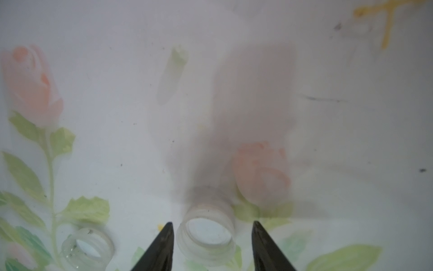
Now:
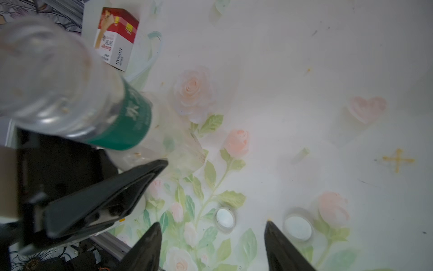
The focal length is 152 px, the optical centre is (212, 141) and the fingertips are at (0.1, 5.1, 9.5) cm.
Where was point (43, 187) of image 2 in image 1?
out of view
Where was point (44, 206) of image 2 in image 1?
out of view
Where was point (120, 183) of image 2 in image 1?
out of view
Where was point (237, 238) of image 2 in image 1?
[127, 265]
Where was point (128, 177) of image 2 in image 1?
out of view
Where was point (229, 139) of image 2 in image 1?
[11, 86]
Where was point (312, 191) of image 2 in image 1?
[217, 153]
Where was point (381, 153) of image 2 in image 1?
[348, 4]
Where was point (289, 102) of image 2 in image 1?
out of view
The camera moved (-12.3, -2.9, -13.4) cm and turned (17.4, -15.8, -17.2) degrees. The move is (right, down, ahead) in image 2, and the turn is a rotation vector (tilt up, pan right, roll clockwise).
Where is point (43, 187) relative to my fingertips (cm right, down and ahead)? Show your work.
Match in image 1: out of view, so can't triangulate
Depth: about 10.5 cm
Right of the camera: about -11.8 cm
Down from the camera: about 3.0 cm
Offset = (right, down, depth) - fingertips = (-11.8, 3.0, 10.5) - (0.1, 5.1, 9.5) = (-11.9, -2.1, 1.0) cm
Between the fingers? no
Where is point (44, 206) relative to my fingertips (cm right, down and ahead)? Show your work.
Match in image 1: out of view, so can't triangulate
Depth: about 11.0 cm
Right of the camera: about -12.2 cm
Down from the camera: about 4.4 cm
Offset = (right, down, depth) - fingertips = (-12.2, 4.4, 11.0) - (0.1, 5.1, 9.5) = (-12.3, -0.7, 1.5) cm
Between the fingers? no
